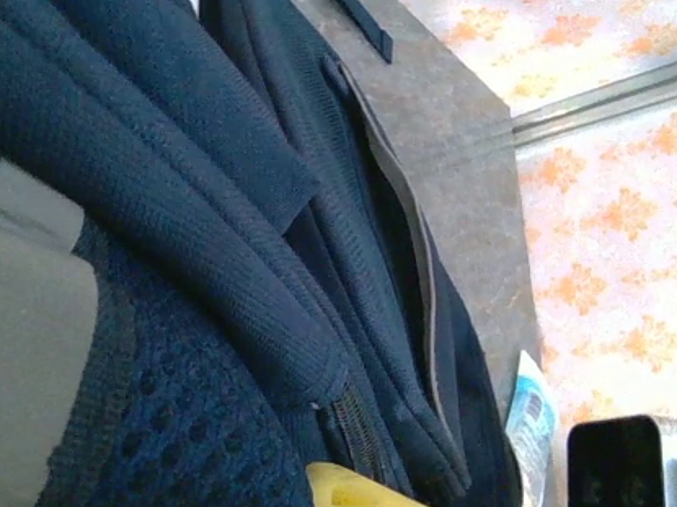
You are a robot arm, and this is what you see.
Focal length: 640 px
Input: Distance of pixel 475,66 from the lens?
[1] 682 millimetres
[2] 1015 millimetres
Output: [1] 682 millimetres
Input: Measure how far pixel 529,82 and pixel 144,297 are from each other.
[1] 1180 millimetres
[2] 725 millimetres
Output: [2] 725 millimetres
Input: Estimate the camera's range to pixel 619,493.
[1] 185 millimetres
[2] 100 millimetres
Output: [1] 185 millimetres
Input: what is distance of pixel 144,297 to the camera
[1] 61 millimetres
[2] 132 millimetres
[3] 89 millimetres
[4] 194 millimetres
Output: [1] 61 millimetres
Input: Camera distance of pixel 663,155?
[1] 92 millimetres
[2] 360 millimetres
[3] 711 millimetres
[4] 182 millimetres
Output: [3] 711 millimetres
